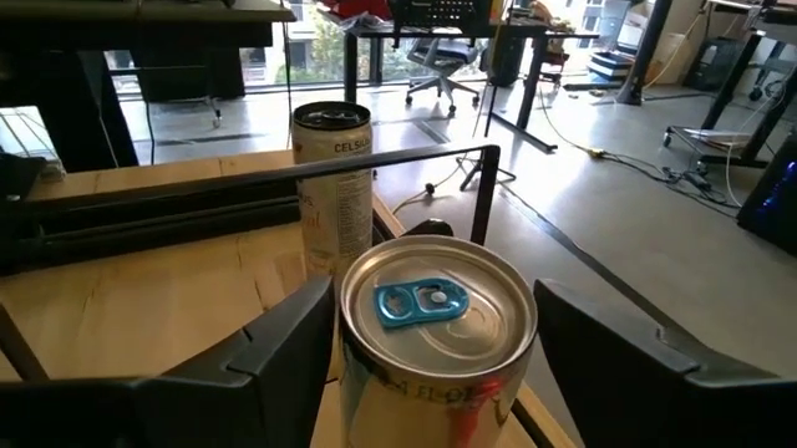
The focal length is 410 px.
- Euclidean distance to the can located at (438, 310) from fingertips (mm): 11
